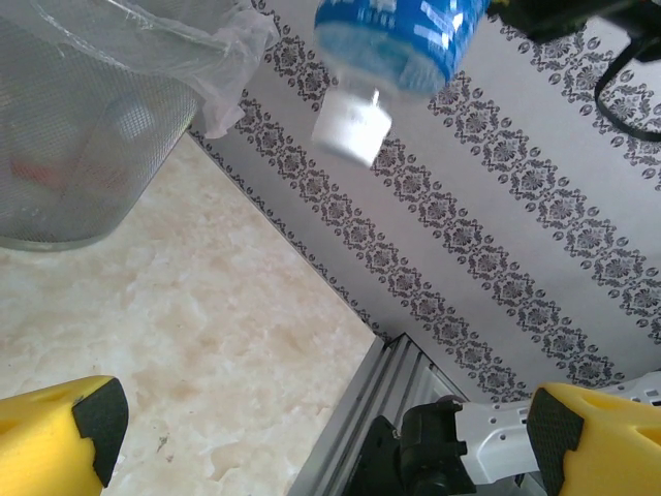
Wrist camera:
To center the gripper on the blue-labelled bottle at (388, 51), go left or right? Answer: right
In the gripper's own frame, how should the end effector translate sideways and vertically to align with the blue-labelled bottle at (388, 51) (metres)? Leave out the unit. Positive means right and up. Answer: (0.024, 0.073)
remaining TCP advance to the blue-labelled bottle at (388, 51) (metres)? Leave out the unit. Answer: 0.107
